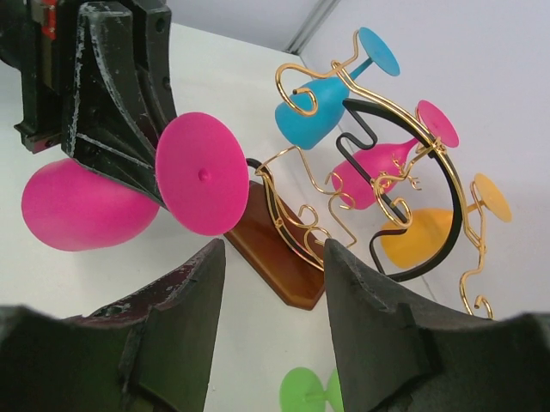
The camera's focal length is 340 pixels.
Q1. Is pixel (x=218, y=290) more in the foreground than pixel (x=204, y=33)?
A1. yep

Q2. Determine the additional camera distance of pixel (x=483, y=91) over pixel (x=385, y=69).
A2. Around 9 inches, I think.

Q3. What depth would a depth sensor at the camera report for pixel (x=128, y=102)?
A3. The depth is 7 inches.

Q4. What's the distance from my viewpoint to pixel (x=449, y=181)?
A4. 14 inches from the camera.

